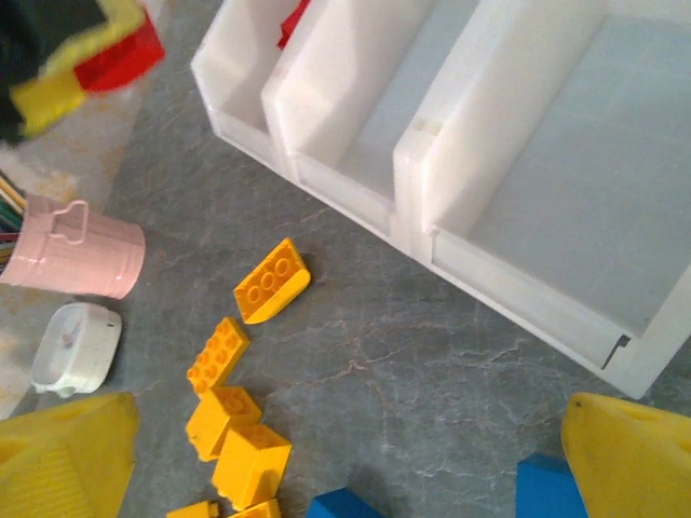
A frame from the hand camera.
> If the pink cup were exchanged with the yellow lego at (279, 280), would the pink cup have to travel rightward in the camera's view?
yes
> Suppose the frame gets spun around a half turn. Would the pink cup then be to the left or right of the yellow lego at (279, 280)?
right
